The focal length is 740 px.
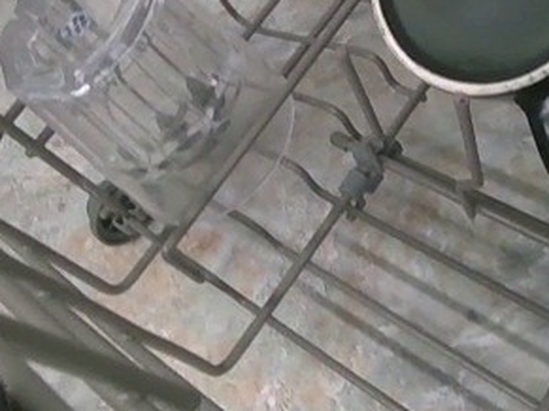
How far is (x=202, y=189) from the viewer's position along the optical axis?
0.951 feet

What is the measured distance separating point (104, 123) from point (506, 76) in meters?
0.14

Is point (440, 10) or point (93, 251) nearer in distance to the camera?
point (440, 10)

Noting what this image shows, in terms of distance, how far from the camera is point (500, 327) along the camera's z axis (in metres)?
0.29

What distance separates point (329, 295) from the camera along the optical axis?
1.069ft

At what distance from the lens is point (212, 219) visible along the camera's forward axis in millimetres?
369

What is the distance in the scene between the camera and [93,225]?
36.2 cm

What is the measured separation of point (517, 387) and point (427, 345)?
1.53 inches

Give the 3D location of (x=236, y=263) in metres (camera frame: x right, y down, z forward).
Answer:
(-0.017, 0.026, 0.353)

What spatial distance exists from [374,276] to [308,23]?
0.518ft

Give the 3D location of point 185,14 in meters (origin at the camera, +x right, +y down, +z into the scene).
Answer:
(-0.032, -0.069, 0.265)

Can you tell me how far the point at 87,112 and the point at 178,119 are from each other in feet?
0.10

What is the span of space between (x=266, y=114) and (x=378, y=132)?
0.215ft

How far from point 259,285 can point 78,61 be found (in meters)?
0.14

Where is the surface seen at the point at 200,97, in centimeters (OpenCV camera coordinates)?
(-2.6, -3.9, 26.9)

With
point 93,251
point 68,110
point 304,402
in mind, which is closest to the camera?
point 68,110

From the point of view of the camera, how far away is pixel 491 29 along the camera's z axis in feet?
0.72

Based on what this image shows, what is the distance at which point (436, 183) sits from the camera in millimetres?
307

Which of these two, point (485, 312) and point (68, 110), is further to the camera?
point (485, 312)

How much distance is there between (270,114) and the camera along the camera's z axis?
0.29m

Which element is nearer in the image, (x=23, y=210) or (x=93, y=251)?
(x=93, y=251)

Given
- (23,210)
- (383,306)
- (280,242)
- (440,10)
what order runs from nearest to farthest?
(440,10) → (383,306) → (280,242) → (23,210)

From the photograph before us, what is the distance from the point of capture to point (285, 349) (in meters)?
0.32
